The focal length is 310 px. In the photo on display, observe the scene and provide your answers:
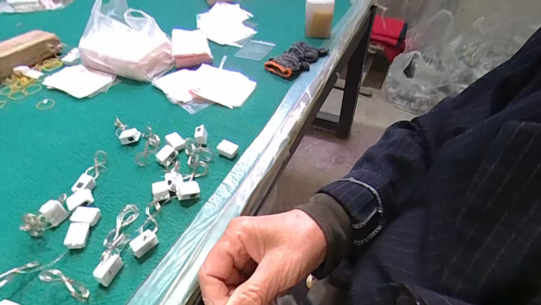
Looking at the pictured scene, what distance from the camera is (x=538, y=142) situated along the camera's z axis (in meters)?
0.163

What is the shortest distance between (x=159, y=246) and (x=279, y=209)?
81.8 cm

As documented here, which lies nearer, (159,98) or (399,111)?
(159,98)

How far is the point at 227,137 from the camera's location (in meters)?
0.489

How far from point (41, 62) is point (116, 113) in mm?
298

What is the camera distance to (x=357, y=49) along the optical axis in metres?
0.992

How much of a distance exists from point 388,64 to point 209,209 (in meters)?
1.551

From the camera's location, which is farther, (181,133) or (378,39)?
(378,39)

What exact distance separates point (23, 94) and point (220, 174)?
0.456 meters

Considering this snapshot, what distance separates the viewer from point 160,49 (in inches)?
25.08

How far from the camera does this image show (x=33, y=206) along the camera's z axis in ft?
1.301

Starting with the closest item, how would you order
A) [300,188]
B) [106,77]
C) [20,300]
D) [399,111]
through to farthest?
[20,300]
[106,77]
[300,188]
[399,111]

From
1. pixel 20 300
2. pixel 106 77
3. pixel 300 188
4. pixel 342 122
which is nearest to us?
pixel 20 300

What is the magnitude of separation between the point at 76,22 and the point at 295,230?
1.085 m

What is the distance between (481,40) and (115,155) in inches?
60.14

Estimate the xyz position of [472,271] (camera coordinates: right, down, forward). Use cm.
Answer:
(12.0, 7.1, 18.2)

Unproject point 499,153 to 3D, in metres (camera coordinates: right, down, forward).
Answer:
(0.132, 0.001, 0.177)

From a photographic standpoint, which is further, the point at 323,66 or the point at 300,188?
the point at 300,188

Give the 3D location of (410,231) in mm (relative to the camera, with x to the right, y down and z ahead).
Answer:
(114, 65, 249)

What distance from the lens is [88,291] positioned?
31.3 cm

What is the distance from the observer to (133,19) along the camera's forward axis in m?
0.627

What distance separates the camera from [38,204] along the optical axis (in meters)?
0.399

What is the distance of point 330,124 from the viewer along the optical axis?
135.0 cm
